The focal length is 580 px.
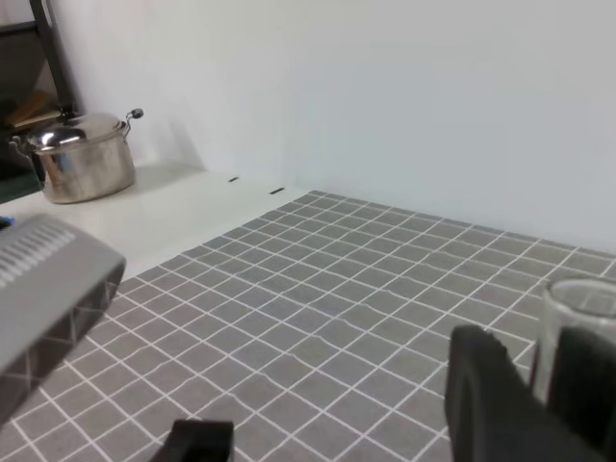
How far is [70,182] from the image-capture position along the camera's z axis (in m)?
1.198

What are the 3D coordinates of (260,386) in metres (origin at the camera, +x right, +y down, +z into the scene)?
(-0.035, 0.132, 0.556)

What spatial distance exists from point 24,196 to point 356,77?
824 mm

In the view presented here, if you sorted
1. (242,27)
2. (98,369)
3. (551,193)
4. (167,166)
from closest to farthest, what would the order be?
(98,369)
(551,193)
(242,27)
(167,166)

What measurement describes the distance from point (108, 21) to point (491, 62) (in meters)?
0.973

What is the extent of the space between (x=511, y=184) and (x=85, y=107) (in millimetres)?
1284

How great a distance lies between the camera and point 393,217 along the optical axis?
0.885 meters

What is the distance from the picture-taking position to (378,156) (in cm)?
90.3

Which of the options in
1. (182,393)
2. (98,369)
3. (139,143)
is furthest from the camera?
(139,143)

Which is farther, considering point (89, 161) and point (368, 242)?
point (89, 161)

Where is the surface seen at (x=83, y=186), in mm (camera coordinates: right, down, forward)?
(-438, -125, 1204)

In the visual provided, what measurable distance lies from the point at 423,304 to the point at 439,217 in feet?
0.805

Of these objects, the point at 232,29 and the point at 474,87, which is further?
the point at 232,29

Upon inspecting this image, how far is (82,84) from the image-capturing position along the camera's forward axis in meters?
1.598

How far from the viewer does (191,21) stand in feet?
3.669

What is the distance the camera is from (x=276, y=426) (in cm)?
50.1

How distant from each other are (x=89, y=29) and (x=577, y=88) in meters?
1.182

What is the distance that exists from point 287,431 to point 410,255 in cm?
34.1

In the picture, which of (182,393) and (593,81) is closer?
(182,393)

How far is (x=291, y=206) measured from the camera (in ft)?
3.264

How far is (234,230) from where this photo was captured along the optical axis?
0.936m

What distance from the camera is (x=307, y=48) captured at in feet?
3.019

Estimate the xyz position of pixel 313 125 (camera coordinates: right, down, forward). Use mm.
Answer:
(26, -205, 984)
